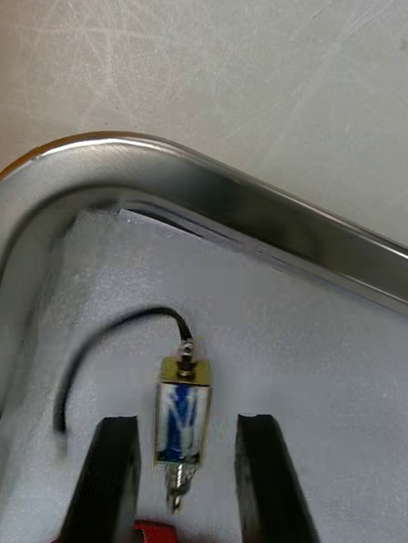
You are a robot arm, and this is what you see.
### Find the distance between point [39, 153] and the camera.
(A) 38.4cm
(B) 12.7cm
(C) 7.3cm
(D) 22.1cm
(C) 7.3cm

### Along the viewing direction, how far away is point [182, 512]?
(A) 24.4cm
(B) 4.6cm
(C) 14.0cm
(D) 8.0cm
(C) 14.0cm

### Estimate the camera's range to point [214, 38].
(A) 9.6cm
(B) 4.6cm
(A) 9.6cm

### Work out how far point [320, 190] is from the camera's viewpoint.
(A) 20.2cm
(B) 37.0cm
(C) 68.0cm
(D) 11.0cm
(D) 11.0cm

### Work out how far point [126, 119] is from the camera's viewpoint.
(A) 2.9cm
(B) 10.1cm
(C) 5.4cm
(B) 10.1cm

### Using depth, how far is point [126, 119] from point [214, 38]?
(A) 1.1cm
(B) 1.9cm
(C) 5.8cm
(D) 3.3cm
(D) 3.3cm

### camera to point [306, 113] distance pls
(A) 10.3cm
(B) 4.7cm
(A) 10.3cm

